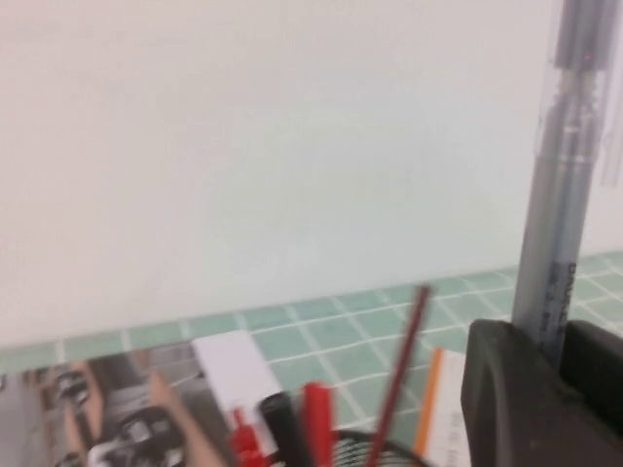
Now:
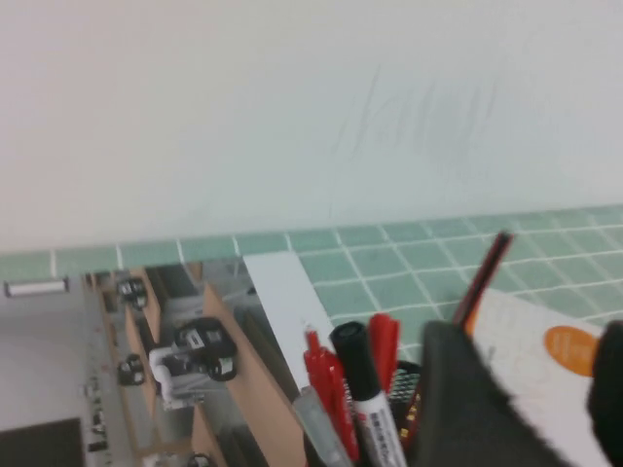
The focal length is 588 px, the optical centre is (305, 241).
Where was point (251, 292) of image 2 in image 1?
[201, 375]
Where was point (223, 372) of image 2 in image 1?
[170, 464]
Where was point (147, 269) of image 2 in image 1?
[90, 361]
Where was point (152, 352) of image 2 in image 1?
[93, 449]
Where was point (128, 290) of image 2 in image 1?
[67, 385]
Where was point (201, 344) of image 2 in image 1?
[146, 436]
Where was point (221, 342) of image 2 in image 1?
[168, 433]
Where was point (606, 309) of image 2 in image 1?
hidden
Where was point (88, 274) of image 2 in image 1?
[26, 372]
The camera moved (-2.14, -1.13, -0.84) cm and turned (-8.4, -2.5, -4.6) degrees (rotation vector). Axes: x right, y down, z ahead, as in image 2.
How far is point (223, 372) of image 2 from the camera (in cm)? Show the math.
In image 1: (170, 464)
Lens distortion: small
Corrected for the turn = (170, 464) rotated by (8.4, 2.5, 4.6) degrees = (189, 359)
Parallax in x = 189 − 223 = -34 px
Pixels from centre = 189 − 305 = -116 px
Depth = (focal length × move right − pixels from centre × move ahead) / parallax = (588 × (-2.14) − (-116) × (-0.84)) / (-34) = (-1258.32 − 97.44) / (-34) = -1355.76 / (-34) = 39.9 cm
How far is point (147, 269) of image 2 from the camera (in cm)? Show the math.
In image 1: (90, 361)
Lens distortion: small
Corrected for the turn = (90, 361) rotated by (8.4, 2.5, 4.6) degrees = (117, 256)
Parallax in x = 117 − 147 = -30 px
Pixels from centre = 117 − 305 = -188 px
Depth = (focal length × move right − pixels from centre × move ahead) / parallax = (588 × (-2.14) − (-188) × (-0.84)) / (-30) = (-1258.32 − 157.92) / (-30) = -1416.24 / (-30) = 47.2 cm
